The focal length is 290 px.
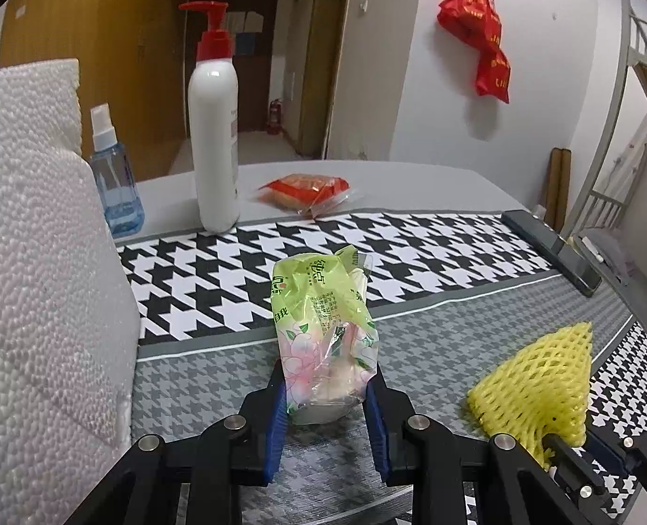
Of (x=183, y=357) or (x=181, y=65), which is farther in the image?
(x=181, y=65)

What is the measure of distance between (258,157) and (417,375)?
2727 mm

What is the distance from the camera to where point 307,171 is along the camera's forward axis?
36.6 centimetres

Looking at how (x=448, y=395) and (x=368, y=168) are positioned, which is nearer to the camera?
(x=448, y=395)

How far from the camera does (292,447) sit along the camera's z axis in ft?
0.376

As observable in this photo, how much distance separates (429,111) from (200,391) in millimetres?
1389

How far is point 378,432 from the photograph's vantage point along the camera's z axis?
7.4 centimetres

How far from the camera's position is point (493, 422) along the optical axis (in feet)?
0.395

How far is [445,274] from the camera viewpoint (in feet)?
0.752

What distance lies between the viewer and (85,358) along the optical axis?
7.8cm

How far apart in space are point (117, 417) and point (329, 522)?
10.4cm

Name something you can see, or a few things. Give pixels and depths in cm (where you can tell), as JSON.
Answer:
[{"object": "green tissue pack", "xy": [323, 327], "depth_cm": 11.1}, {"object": "white foam block", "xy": [26, 271]}]

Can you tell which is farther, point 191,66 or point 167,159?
point 191,66

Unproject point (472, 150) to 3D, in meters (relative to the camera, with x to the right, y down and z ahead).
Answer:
(0.799, -0.627, 1.342)

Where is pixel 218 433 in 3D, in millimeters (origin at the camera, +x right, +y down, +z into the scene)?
(-30, 47, 67)

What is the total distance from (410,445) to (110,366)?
0.124 m

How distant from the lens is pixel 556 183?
1.572 metres

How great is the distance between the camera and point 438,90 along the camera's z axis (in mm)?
1085
